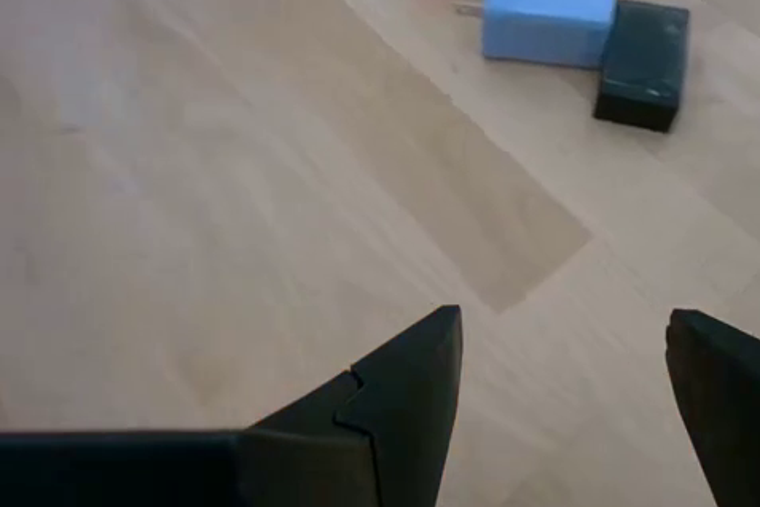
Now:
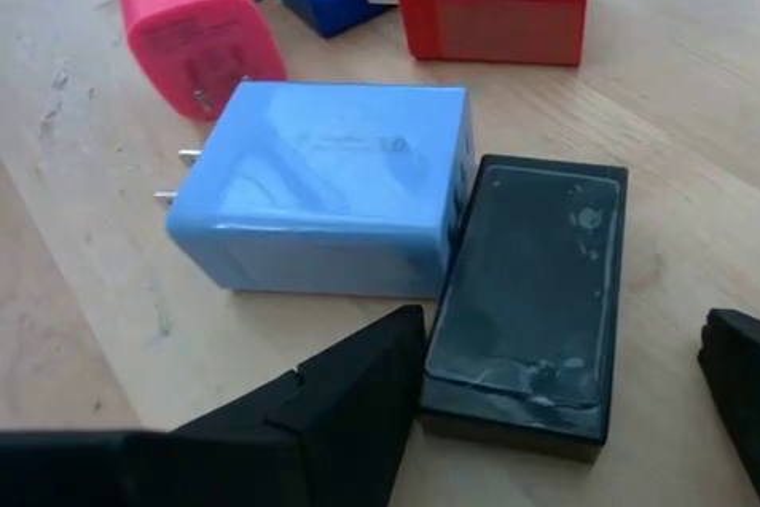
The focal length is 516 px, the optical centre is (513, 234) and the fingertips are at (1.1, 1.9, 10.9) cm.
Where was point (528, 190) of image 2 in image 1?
[647, 14]
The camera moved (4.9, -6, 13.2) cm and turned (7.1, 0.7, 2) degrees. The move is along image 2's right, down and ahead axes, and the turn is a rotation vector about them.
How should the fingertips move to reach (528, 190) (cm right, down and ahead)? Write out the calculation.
In image 1: (647, 14)
Lens distortion: small
With the camera's turn undone = (647, 14) rotated by (-7.1, -0.7, -2) degrees = (628, 82)
Parallax in y = 82 - 190 = -108 px
Pixels from centre = 82 - 234 = -152 px
Depth = (focal length × move down - pixels from centre × move ahead) / parallax = (516 × (-6) - (-152) × 13.2) / (-108) = (-3096 - (-2006.4)) / (-108) = -1089.6 / (-108) = 10.1 cm
Right of the camera = (x - centre x) × depth / focal length = (528 - 513) × 10.1 / 516 = 0.3 cm
Down from the camera = (y - centre y) × depth / focal length = (190 - 234) × 10.1 / 516 = -0.9 cm
From the fingertips = (right, down, depth) - fingertips = (0.3, -0.9, 10.1) - (1.1, 1.9, 10.9) = (-0.8, -2.8, -0.8) cm
Between the fingers? no
